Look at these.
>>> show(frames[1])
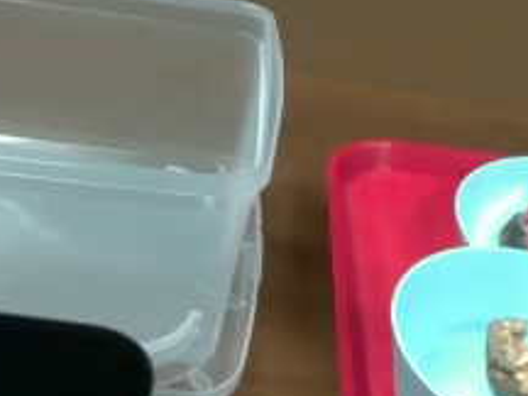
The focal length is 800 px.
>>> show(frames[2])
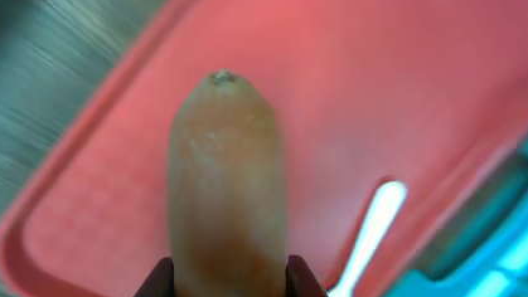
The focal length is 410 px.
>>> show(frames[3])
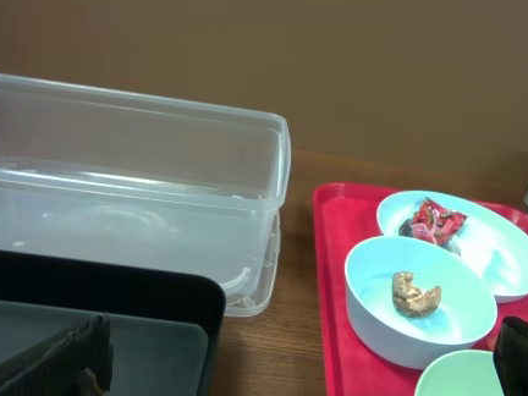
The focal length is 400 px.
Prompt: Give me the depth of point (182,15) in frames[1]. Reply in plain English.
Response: The range from the camera to point (182,15) in frames[1] is 16.3 inches.

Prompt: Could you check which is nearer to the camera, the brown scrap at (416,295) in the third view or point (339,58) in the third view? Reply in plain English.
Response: Measured from the camera, the closer of the brown scrap at (416,295) in the third view and point (339,58) in the third view is the brown scrap at (416,295) in the third view.

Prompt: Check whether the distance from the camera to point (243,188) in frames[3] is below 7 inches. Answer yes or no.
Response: no

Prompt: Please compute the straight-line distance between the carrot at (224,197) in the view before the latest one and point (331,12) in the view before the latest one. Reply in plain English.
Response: The estimated distance from point (331,12) in the view before the latest one to the carrot at (224,197) in the view before the latest one is 8.8 inches.

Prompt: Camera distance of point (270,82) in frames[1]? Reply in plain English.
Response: The z-distance from the camera to point (270,82) in frames[1] is 13.5 inches.

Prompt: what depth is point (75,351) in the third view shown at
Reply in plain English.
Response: From where the picture was taken, point (75,351) in the third view shown is about 3.4 inches away.

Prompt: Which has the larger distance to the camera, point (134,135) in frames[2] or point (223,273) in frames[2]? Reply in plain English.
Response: Measured from the camera, the farther of point (134,135) in frames[2] and point (223,273) in frames[2] is point (134,135) in frames[2].

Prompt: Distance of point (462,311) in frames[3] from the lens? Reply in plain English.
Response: From where the picture was taken, point (462,311) in frames[3] is about 12.4 inches away.

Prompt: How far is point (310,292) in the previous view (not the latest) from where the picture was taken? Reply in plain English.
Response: Point (310,292) in the previous view (not the latest) has a depth from the camera of 3.0 inches.

